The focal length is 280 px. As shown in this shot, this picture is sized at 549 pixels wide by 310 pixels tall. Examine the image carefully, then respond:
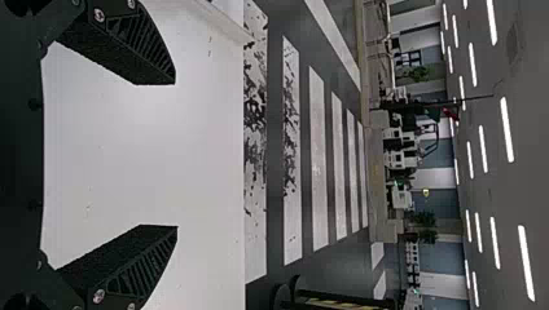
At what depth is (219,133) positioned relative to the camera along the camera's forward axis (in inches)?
26.36

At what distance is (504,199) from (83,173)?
7391 millimetres

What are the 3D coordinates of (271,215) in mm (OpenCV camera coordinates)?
(-65, 519, 2377)

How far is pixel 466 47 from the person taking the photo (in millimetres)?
8130

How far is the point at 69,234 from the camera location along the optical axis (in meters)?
0.371

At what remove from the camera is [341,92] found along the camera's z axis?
4852 mm

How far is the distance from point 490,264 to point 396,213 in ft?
8.578

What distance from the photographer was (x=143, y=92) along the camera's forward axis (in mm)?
493

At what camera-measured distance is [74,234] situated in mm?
377

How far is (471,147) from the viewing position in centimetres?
863.2

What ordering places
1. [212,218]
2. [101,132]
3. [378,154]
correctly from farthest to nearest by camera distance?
1. [378,154]
2. [212,218]
3. [101,132]

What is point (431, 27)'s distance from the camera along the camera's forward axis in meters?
13.059

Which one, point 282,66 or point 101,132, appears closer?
point 101,132

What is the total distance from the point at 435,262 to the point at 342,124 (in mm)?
11201

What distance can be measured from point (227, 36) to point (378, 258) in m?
7.362

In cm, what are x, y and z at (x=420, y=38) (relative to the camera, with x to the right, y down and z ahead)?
(670.4, -551.2, 1325.3)

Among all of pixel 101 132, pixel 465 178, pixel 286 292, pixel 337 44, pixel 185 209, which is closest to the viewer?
pixel 101 132

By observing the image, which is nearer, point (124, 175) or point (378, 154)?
point (124, 175)

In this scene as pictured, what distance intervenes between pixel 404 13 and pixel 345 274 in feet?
41.140

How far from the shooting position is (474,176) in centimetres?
858.8

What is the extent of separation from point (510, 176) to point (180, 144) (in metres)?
6.550

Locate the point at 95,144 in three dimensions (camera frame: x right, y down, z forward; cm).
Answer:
(-27.1, -1.4, 41.1)
